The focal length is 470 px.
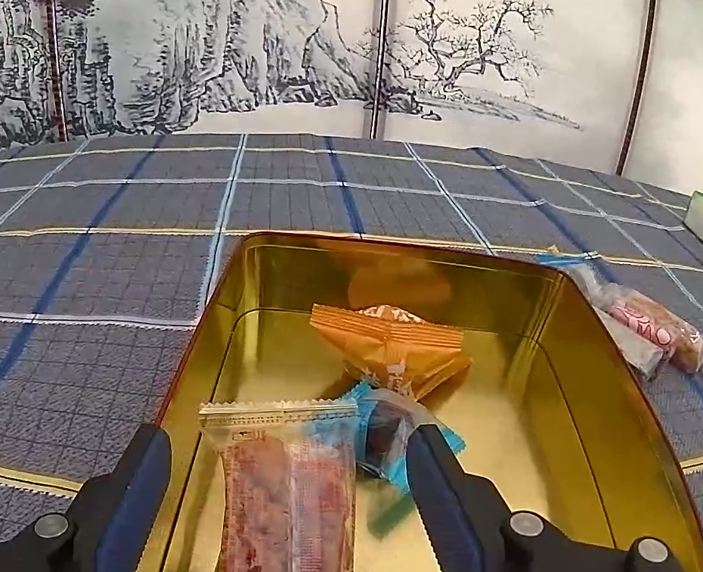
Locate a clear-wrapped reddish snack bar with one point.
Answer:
(286,526)

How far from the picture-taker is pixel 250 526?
12.4 centimetres

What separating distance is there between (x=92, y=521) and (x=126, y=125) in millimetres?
694

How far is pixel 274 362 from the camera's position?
0.22 meters

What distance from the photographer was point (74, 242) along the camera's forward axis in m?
0.30

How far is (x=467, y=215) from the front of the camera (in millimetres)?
416

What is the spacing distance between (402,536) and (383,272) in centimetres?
13.0

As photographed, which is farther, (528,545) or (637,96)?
(637,96)

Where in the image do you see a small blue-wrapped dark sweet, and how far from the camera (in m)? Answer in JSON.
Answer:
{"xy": [388, 431], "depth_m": 0.167}

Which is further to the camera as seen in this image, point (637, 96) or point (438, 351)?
point (637, 96)

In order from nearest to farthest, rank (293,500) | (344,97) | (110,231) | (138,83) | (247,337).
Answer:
(293,500)
(247,337)
(110,231)
(138,83)
(344,97)

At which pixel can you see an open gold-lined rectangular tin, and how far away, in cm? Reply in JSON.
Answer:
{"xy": [580, 329], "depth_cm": 21.4}

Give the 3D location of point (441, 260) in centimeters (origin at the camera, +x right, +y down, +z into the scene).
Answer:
(4.6, -1.3, 23.6)

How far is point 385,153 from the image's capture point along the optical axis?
548mm

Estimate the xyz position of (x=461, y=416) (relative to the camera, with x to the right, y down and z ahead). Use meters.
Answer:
(0.053, 0.060, 0.208)

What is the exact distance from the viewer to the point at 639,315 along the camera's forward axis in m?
0.25

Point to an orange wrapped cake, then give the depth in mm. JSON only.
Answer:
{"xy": [395, 348], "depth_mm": 200}

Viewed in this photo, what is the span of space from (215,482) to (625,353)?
21.6 centimetres

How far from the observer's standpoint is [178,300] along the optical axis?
0.840 ft

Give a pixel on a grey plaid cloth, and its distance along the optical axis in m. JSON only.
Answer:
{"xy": [6, 284], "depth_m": 0.248}

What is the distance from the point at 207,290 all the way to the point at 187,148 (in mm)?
304

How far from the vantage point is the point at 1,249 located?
282mm
